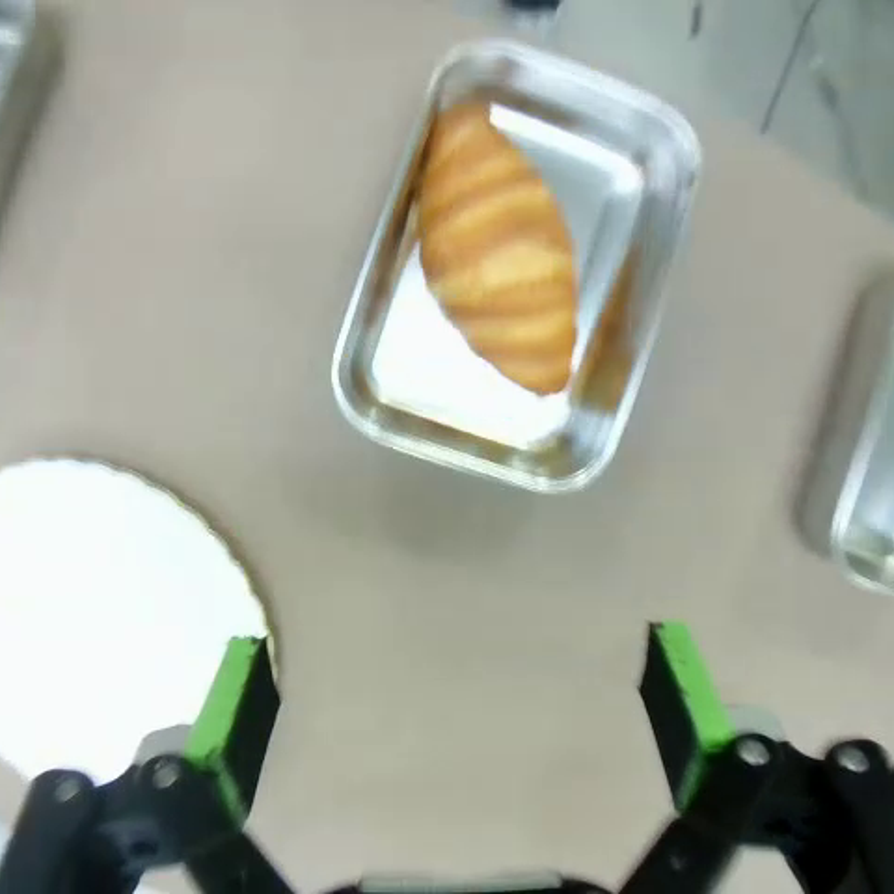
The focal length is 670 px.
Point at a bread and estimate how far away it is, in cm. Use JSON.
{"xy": [500, 259], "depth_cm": 27.6}
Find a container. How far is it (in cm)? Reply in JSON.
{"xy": [615, 153], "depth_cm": 30.5}
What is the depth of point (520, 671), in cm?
36.1
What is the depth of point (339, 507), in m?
0.341
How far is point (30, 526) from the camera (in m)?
0.325
